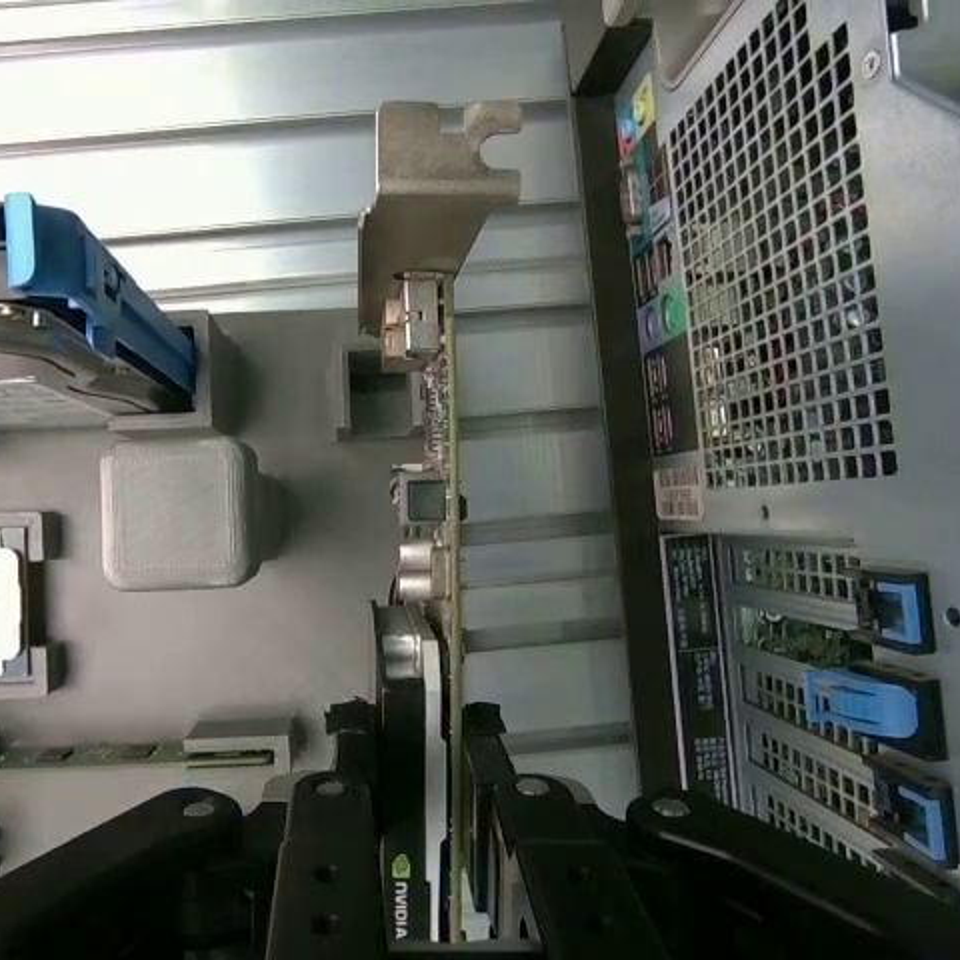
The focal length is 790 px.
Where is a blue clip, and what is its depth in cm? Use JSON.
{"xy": [879, 709], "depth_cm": 15.8}
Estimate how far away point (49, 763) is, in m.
0.265
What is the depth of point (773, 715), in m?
0.251
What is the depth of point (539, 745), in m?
0.291
